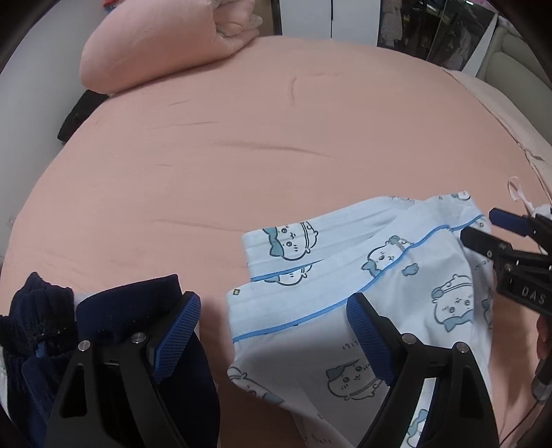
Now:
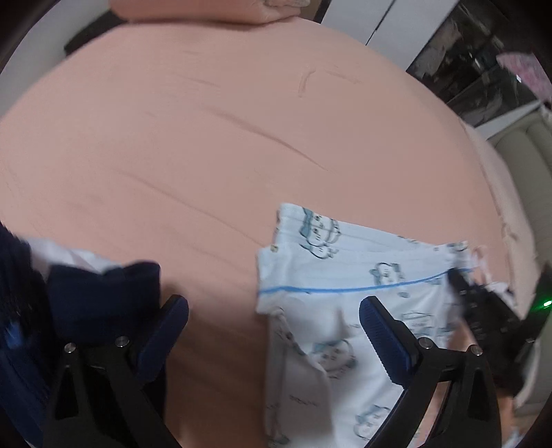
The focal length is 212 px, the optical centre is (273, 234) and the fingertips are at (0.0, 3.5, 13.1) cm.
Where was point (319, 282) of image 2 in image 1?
[305, 308]
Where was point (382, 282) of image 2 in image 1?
[380, 267]
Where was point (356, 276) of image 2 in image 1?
[348, 280]
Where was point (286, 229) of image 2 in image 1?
[254, 259]
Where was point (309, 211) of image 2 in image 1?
[272, 228]
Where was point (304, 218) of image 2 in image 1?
[268, 239]
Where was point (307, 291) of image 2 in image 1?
[293, 323]
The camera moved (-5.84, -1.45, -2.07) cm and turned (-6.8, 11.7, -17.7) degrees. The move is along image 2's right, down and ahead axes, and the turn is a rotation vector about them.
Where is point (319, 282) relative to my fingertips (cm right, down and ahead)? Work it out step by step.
Match in image 1: (305, 308)
Lens distortion: small
Without the rotation = (305, 308) rotated by (6.8, -11.7, 17.7) degrees = (242, 281)
Shift in x = 242 - 319 = -77 px
Pixels from centre = 242 - 273 = -31 px
Depth = (focal length · move right - pixels from centre · move ahead) / shift = (212 · (-5.84) - (-31) · (-2.07)) / (-77) = (-1238.08 - 64.17) / (-77) = -1302.25 / (-77) = 16.9 cm
Right of the camera ≈ 3.8 cm
Down from the camera ≈ 4.0 cm
Offset = (right, down, depth) - fingertips = (3.8, 4.0, 16.9) - (0.0, 3.5, 13.1) = (3.8, 0.5, 3.8) cm
If I closed now, would that point be between the fingertips? no
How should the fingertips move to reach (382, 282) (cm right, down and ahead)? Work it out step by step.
Match in image 1: (380, 267)
Lens distortion: noticeable, but triangulation still works here
Without the rotation = (380, 267) rotated by (6.8, -11.7, 17.7) degrees = (320, 262)
Shift in x = 320 - 382 = -62 px
Pixels from centre = 320 - 273 = 47 px
Depth = (focal length · move right - pixels from centre · move ahead) / shift = (212 · (-5.84) - 47 · (-2.07)) / (-62) = (-1238.08 - (-97.29)) / (-62) = -1140.79 / (-62) = 18.4 cm
Right of the camera ≈ 10.6 cm
Down from the camera ≈ 4.7 cm
Offset = (right, down, depth) - fingertips = (10.6, 4.7, 18.4) - (0.0, 3.5, 13.1) = (10.6, 1.2, 5.3) cm
If I closed now, would that point be between the fingertips? no
